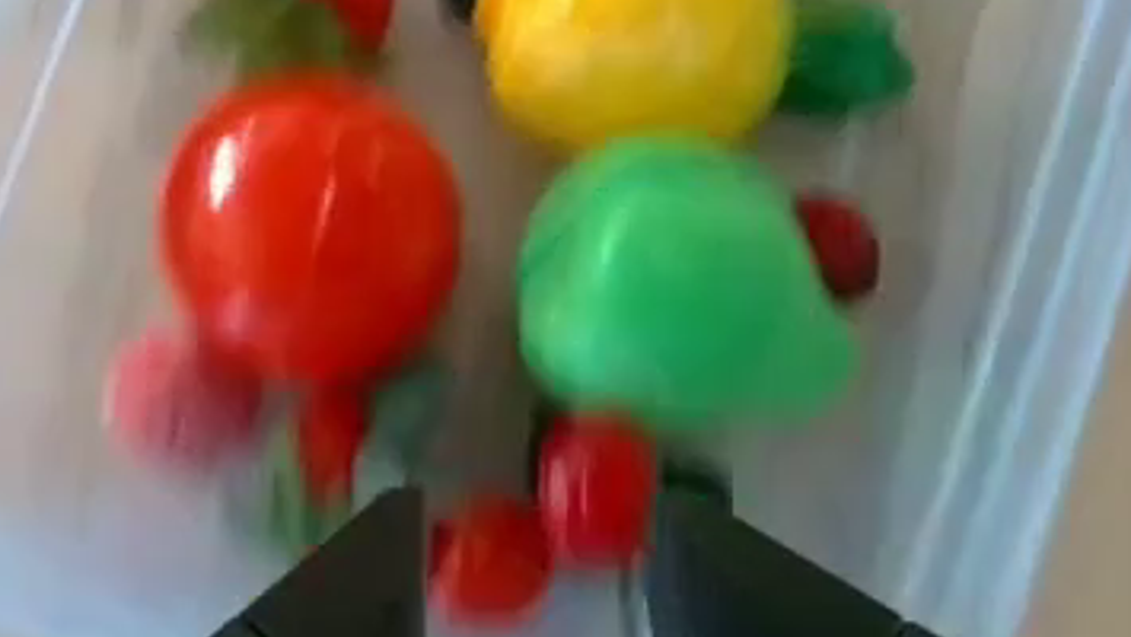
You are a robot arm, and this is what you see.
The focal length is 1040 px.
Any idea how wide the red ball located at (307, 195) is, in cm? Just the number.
5.1

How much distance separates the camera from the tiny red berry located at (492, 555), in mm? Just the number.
184

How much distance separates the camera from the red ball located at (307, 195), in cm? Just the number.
17.0

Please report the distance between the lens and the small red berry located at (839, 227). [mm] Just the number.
192

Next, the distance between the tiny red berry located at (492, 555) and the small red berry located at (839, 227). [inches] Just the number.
3.5

